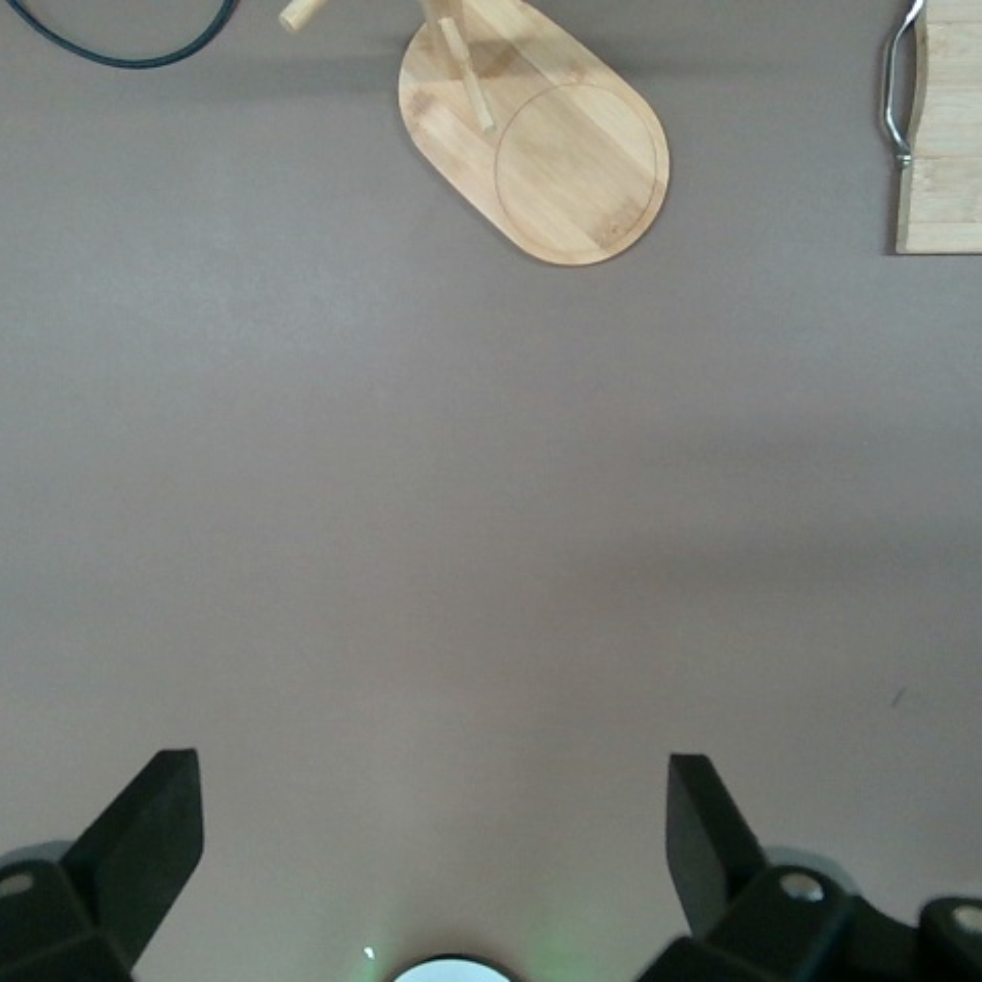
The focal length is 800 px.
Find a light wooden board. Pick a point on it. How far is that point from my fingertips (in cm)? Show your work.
Where the fingertips would meet: at (433, 799), depth ≈ 16.4 cm
Light wooden board: at (569, 172), depth ≈ 58.6 cm
Ahead = object depth - fingertip depth = 58.6 - 16.4 = 42.2 cm
Right of the fingertips ≈ 7.4 cm
Down from the fingertips ≈ -30.5 cm
Distance = √(ahead² + right² + down²) = √(42.2² + 7.4² + (-30.5)²) = 52.6 cm
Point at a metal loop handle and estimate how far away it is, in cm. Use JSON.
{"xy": [893, 62], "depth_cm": 57.0}
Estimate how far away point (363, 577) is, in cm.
65.8
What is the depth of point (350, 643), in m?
0.669
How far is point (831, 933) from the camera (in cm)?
9.5
